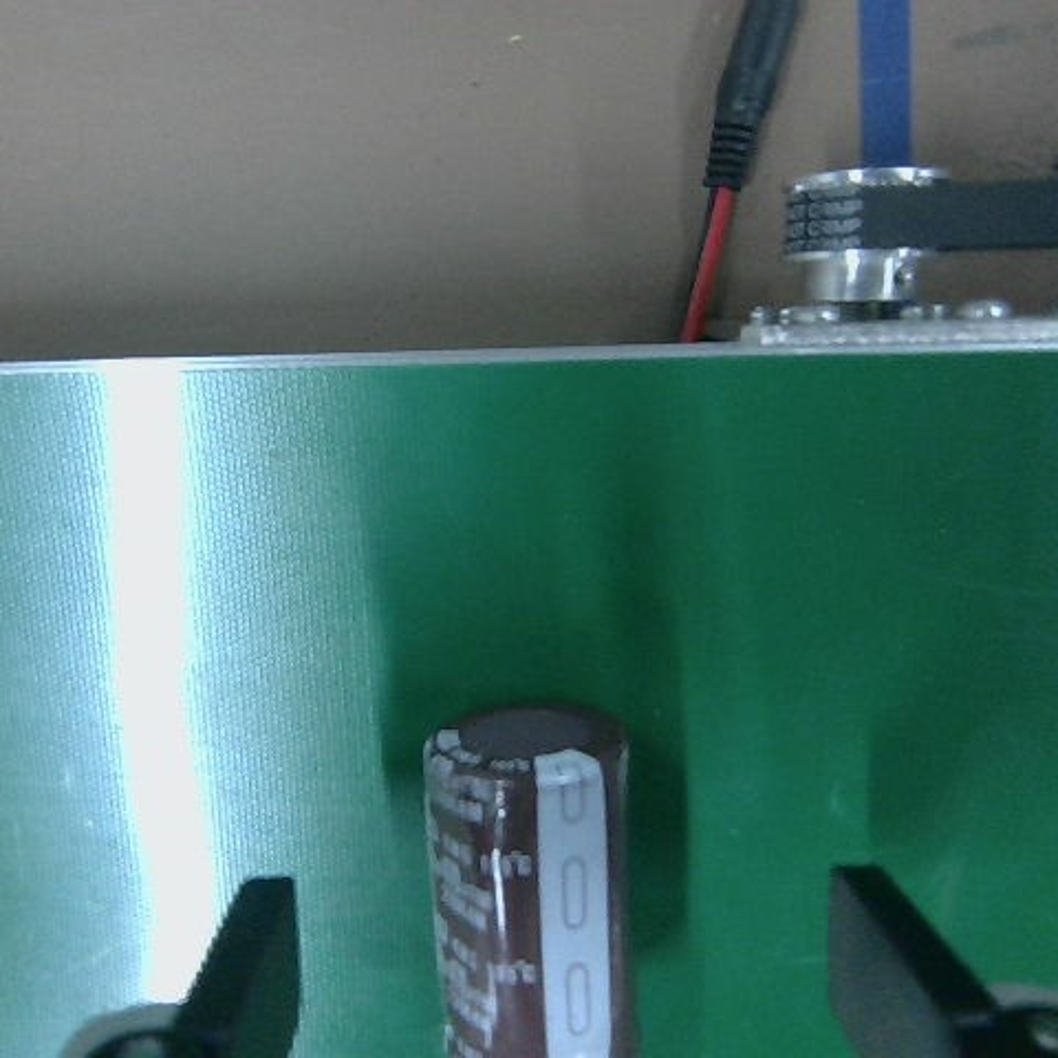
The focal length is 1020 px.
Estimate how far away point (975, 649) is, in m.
0.159
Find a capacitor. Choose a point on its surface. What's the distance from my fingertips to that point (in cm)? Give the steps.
Where the fingertips would meet: pixel (558, 905), depth ≈ 16.0 cm
Capacitor: pixel (534, 884), depth ≈ 14.9 cm
Ahead = object depth − fingertip depth = 14.9 − 16.0 = -1.1 cm
Right of the fingertips ≈ -0.4 cm
Down from the fingertips ≈ -0.7 cm
Total distance = √(ahead² + right² + down²) = √((-1.1)² + (-0.4)² + (-0.7)²) = 1.4 cm
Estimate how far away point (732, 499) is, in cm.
15.7
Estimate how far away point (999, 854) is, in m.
0.166
